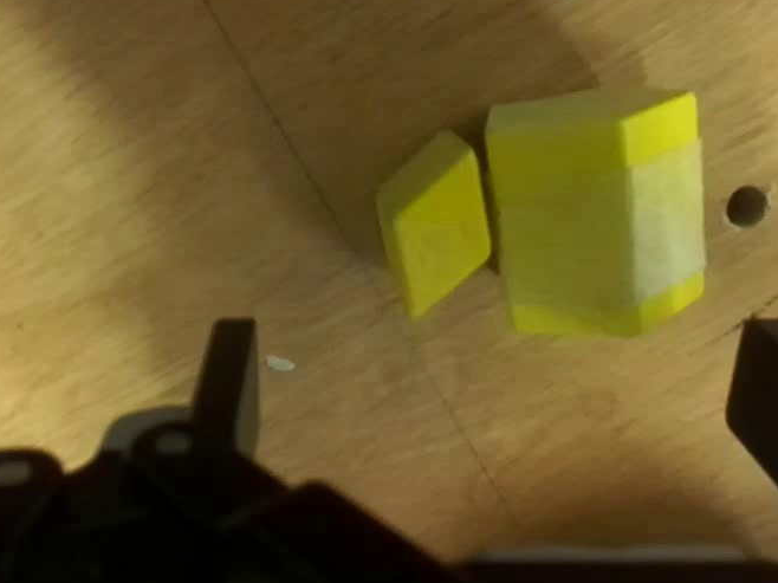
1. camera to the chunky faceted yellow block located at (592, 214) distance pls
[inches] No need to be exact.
6
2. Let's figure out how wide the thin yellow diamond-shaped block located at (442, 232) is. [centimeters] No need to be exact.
2
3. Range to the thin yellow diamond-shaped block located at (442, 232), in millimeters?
169
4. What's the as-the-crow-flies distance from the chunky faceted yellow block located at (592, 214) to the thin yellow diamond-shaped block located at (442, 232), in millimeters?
28
